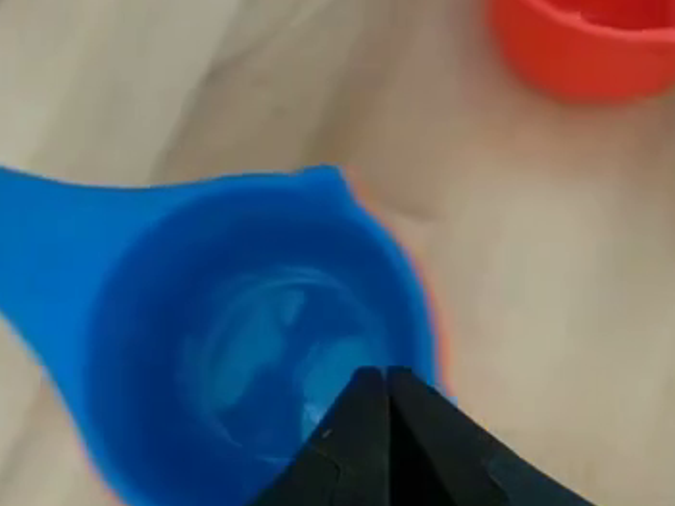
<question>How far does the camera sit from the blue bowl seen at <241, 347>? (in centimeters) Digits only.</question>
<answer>16.6</answer>
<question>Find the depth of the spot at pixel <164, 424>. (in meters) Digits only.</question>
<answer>0.151</answer>
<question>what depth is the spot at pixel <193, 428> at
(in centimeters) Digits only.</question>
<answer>16.0</answer>
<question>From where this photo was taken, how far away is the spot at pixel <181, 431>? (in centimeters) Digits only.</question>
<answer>15.6</answer>
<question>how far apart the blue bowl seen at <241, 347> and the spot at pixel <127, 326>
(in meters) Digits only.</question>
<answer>0.033</answer>
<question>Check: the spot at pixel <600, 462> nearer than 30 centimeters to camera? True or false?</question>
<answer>true</answer>
